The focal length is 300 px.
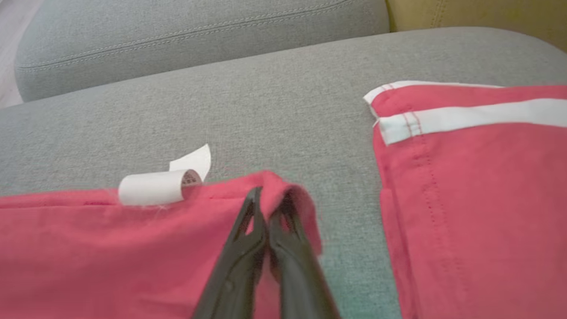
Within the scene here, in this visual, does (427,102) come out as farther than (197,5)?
No

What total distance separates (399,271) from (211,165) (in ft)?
0.399

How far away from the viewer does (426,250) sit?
13.0 cm

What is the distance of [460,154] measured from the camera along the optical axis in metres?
0.141

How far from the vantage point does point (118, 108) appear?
0.244m

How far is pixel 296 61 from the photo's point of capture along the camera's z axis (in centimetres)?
26.1

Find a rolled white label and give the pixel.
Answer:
(155, 188)

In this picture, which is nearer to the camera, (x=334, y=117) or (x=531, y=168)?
(x=531, y=168)

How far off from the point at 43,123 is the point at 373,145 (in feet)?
0.892

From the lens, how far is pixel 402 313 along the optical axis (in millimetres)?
129

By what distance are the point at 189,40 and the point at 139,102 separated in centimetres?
16.5

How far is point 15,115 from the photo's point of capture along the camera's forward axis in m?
0.259

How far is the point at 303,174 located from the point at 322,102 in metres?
0.064

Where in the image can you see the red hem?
[294, 191]

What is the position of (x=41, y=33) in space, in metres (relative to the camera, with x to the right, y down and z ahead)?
(-0.347, -0.182, 0.403)

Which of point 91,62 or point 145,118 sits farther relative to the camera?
point 91,62

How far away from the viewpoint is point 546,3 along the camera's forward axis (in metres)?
0.327

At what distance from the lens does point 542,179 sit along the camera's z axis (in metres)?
0.126

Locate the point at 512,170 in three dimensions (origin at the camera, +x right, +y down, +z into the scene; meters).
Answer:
(0.097, 0.005, 0.130)
